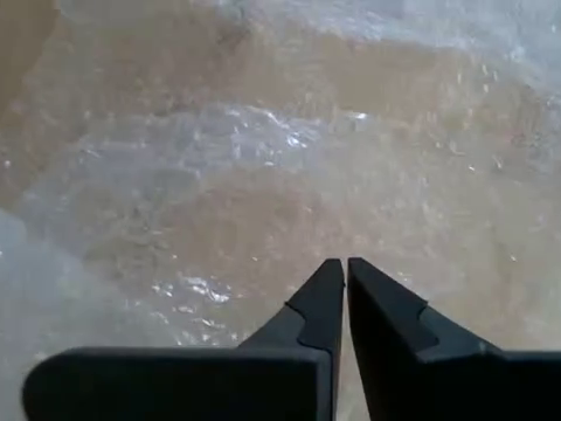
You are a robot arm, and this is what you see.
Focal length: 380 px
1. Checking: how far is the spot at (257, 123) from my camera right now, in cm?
18.7 centimeters
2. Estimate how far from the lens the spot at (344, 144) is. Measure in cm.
18.7 centimeters
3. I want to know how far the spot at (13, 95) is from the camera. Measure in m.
0.181 meters
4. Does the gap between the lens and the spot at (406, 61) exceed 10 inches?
no
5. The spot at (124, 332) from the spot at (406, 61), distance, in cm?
19.9 centimeters
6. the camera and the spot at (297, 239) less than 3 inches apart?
no
